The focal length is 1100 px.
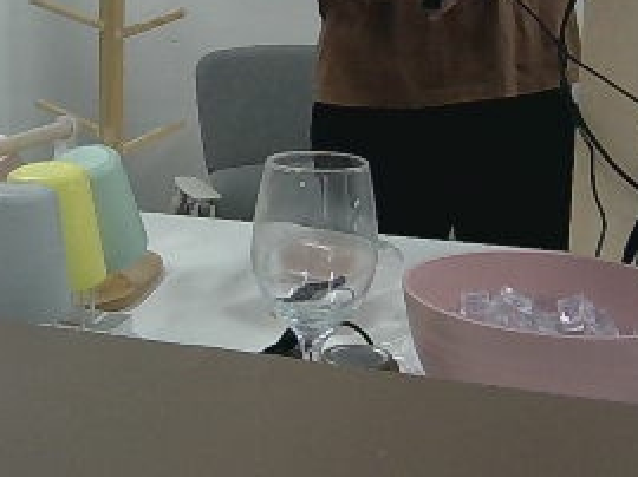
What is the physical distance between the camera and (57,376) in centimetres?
55.8

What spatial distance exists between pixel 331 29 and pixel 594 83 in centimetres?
53.2

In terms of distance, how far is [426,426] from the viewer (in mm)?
519

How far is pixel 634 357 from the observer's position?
26.83 inches

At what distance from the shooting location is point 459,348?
2.308ft

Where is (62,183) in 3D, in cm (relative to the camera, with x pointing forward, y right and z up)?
(76.6, -18.1, 3.9)

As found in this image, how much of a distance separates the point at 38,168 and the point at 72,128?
13.1 centimetres

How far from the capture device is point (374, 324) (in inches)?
37.35

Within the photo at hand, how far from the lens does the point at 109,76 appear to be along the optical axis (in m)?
1.080

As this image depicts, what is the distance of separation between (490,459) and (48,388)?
8.44 inches

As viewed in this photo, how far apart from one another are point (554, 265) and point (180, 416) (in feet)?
1.367

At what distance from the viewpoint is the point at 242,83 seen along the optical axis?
7.581 ft

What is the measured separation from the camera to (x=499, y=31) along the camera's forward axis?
57.99 inches

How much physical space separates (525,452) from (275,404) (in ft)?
0.388

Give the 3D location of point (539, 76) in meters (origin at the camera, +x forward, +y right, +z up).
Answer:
(1.503, 0.301, 0.221)

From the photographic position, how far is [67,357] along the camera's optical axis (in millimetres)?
583

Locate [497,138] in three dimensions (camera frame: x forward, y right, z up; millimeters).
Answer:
(1518, 244, 139)
